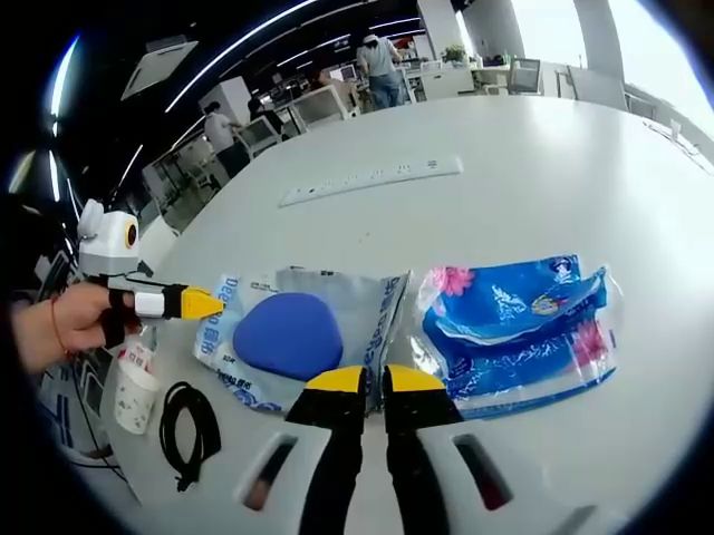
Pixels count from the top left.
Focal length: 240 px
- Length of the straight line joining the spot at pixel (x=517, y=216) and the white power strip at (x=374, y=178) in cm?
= 21.1
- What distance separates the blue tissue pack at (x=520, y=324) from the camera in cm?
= 11.5
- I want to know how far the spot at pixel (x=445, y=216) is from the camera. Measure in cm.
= 23.2
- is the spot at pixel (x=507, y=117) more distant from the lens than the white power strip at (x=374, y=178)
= yes
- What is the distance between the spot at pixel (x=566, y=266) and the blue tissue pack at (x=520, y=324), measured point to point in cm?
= 7.1
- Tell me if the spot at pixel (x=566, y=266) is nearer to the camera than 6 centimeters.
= no
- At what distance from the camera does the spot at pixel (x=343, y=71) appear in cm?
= 241.5
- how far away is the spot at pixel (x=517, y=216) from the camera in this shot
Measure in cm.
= 19.9
